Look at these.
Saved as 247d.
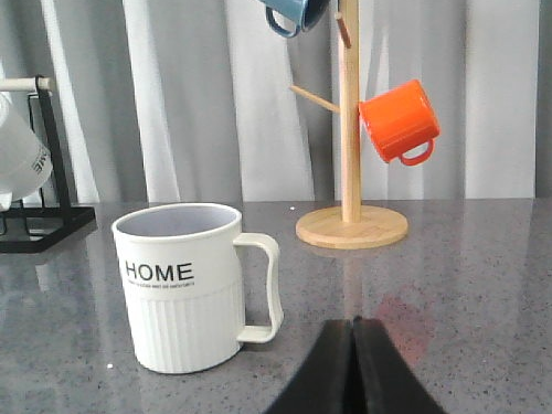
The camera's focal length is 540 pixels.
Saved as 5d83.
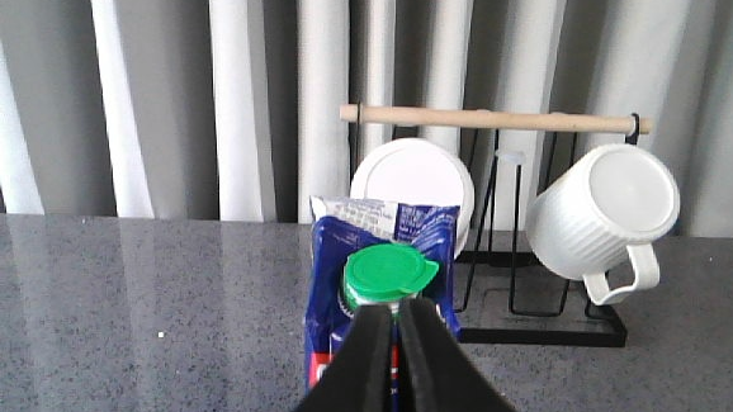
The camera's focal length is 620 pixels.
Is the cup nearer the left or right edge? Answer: right
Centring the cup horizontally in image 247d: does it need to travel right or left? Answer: right
